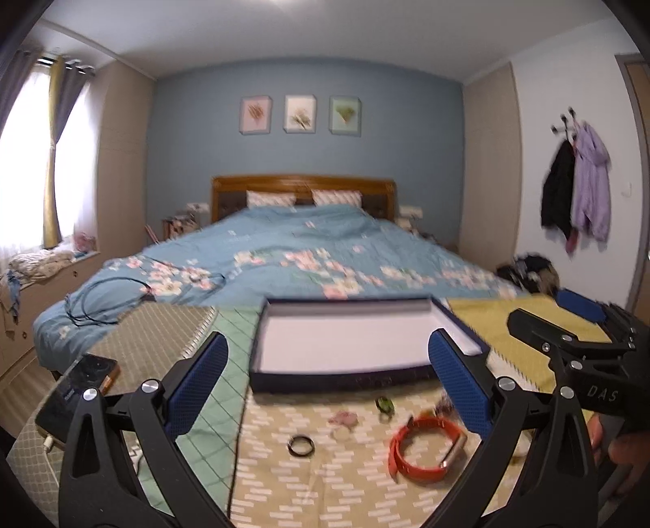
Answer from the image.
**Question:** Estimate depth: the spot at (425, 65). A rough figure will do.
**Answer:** It's 194 centimeters away.

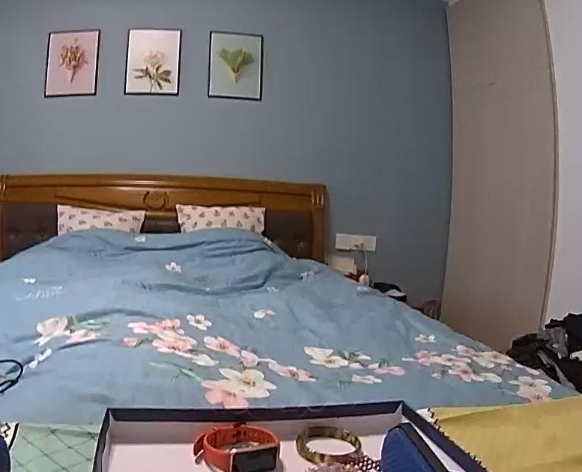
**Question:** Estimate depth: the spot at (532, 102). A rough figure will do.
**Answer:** It's 212 centimeters away.

